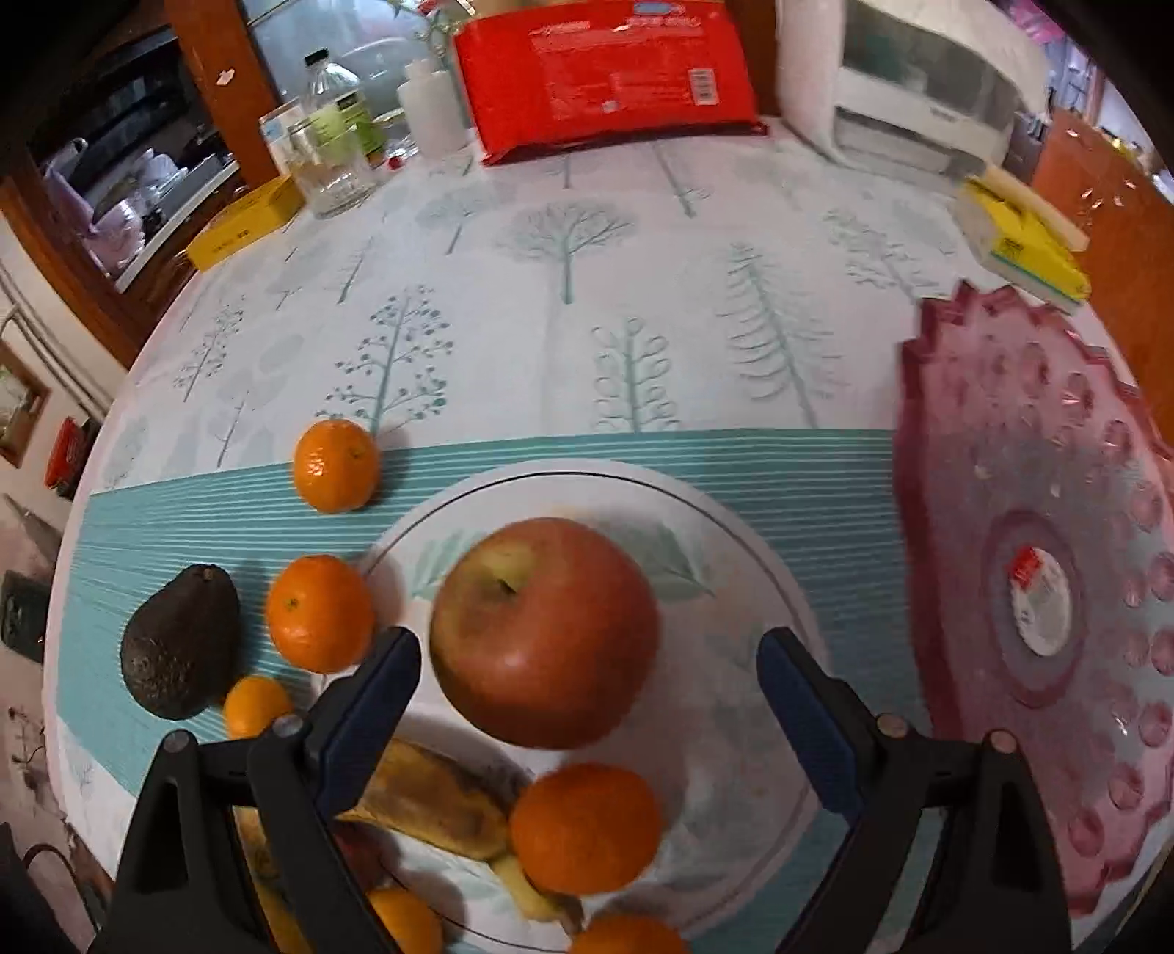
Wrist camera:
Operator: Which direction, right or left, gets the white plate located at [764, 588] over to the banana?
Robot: Left.
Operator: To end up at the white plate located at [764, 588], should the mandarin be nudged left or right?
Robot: Right.
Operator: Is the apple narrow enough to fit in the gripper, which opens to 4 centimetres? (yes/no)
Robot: No.
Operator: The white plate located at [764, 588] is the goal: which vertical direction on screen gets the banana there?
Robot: Up.
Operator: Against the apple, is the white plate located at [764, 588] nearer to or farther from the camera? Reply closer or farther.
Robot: Farther.
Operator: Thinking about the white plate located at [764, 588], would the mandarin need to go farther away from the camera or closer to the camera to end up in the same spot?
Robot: Farther.
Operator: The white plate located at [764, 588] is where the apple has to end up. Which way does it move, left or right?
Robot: Right.
